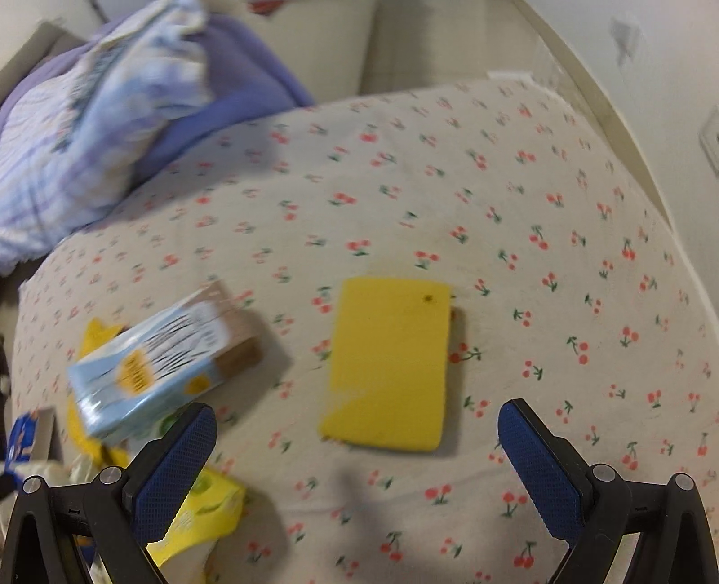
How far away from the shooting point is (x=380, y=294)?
0.574 ft

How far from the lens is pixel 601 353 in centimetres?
16.8

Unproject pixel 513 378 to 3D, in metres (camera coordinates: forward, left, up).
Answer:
(0.174, -0.087, -0.043)

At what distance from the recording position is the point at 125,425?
14.2 centimetres

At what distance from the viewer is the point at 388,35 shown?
3.077 ft

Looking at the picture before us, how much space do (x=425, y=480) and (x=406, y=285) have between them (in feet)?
0.352

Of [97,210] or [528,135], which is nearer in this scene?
[528,135]

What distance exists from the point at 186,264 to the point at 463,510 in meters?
0.259

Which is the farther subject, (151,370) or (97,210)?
(97,210)

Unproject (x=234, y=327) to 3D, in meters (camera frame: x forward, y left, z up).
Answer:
(0.177, 0.070, -0.013)

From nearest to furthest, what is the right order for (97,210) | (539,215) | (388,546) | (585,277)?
1. (388,546)
2. (585,277)
3. (539,215)
4. (97,210)

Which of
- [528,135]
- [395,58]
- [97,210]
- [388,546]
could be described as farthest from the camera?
[395,58]

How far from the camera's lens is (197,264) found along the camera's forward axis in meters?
0.240

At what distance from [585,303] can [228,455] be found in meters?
0.247

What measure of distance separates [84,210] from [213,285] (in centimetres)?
25.8

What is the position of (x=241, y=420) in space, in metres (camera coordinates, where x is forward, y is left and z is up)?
(0.191, 0.075, -0.073)

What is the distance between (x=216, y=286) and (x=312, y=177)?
0.394 feet

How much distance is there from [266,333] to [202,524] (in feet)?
0.410

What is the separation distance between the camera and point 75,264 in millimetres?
284

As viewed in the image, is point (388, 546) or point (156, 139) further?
point (156, 139)

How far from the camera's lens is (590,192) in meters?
0.210

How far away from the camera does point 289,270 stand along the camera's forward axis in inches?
8.83

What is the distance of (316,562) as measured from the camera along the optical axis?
151 mm
